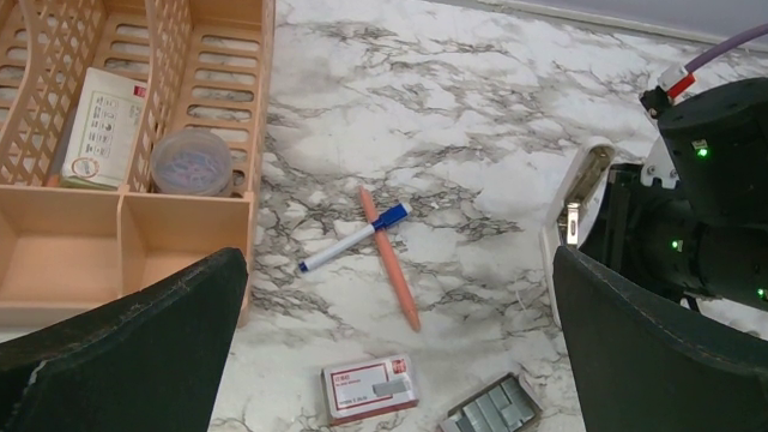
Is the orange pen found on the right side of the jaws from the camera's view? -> no
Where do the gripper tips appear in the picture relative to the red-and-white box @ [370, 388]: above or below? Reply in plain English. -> In the picture, the gripper tips are above the red-and-white box @ [370, 388].
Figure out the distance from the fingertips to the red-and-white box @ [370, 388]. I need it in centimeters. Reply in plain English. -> The red-and-white box is 27.0 cm away.
